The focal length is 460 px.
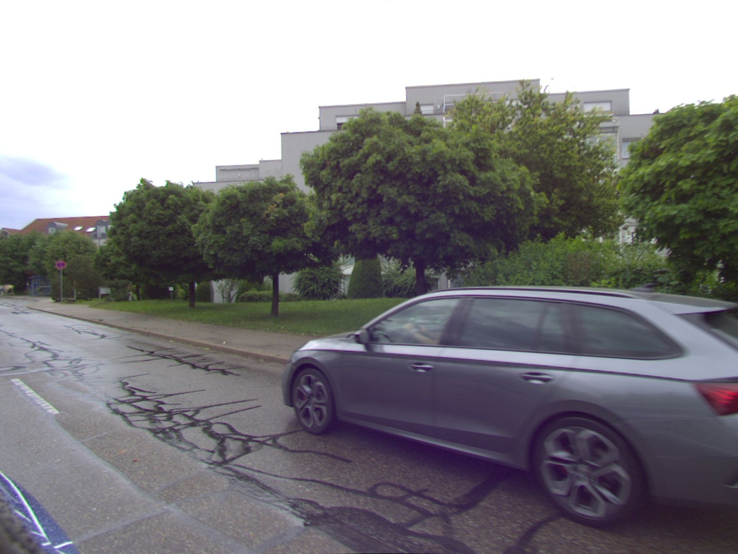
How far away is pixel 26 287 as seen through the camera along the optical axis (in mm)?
70242

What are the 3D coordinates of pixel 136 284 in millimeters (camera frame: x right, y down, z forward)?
(-17557, 533, 35864)

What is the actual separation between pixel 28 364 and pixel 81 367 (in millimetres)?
1364

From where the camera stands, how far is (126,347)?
38.7 feet

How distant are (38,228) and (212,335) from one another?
84.1 metres

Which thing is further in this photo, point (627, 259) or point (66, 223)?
point (66, 223)

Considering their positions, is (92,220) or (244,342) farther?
(92,220)

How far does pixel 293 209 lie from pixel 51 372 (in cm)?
772

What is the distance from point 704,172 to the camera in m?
5.86

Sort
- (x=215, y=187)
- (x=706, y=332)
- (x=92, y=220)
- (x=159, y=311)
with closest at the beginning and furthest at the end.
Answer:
(x=706, y=332) → (x=159, y=311) → (x=215, y=187) → (x=92, y=220)

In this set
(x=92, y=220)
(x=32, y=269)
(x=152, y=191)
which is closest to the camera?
(x=152, y=191)

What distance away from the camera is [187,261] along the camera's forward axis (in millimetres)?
20050

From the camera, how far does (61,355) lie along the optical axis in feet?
34.9

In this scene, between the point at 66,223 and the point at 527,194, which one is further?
the point at 66,223

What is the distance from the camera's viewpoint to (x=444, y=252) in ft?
31.2

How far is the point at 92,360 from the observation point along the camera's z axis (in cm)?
990

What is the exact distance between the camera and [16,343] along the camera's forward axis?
42.8 feet

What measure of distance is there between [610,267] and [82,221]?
8998 centimetres

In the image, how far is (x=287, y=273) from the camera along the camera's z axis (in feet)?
53.3

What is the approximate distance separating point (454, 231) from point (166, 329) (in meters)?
11.4

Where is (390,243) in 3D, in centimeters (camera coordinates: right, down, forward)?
(51, -76, 1063)

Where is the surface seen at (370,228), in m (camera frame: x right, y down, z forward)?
(0.05, -1.00, 9.72)

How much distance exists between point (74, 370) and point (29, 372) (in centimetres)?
66
